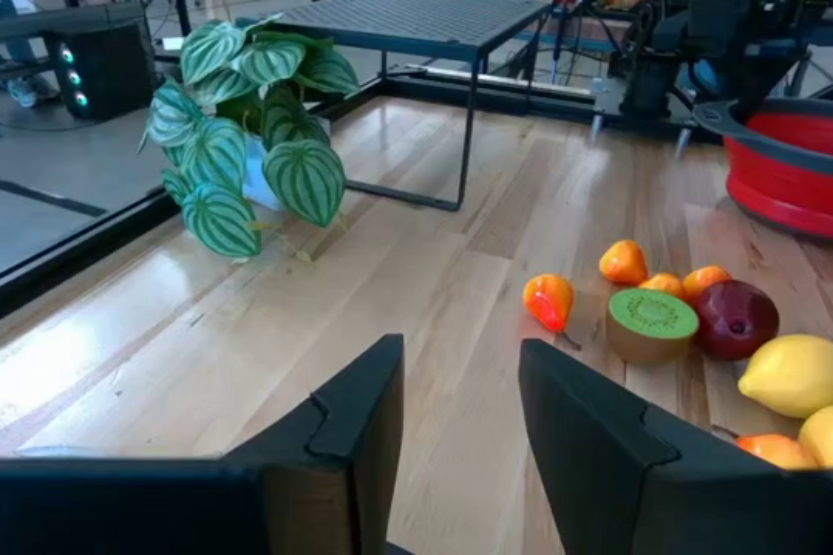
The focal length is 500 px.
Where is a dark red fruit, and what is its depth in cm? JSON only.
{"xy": [733, 306], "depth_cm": 28.6}
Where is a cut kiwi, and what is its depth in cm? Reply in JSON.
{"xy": [651, 325], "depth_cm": 28.1}
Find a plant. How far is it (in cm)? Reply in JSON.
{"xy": [252, 67], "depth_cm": 35.6}
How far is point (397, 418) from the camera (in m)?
0.095
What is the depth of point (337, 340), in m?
0.304
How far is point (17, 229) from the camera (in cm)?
201.5
